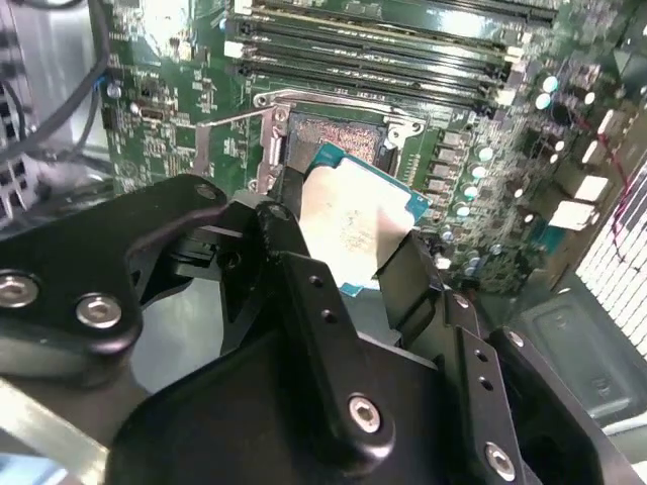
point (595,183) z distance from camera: 230 millimeters
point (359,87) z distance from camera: 230 millimeters
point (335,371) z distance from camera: 66 millimeters
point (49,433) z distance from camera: 55 millimeters
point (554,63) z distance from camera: 221 millimeters
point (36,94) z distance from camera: 252 millimeters
